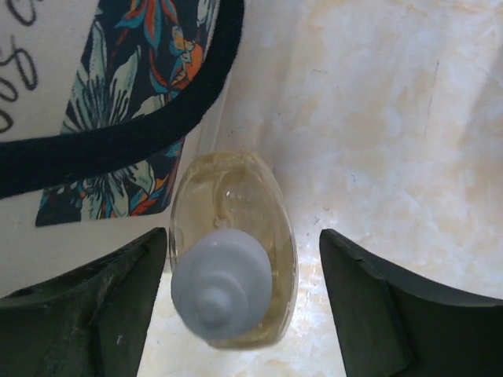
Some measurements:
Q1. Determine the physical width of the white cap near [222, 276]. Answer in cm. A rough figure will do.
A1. about 3 cm

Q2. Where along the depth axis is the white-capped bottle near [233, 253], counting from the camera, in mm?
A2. about 88 mm

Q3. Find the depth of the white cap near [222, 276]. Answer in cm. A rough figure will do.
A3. about 8 cm

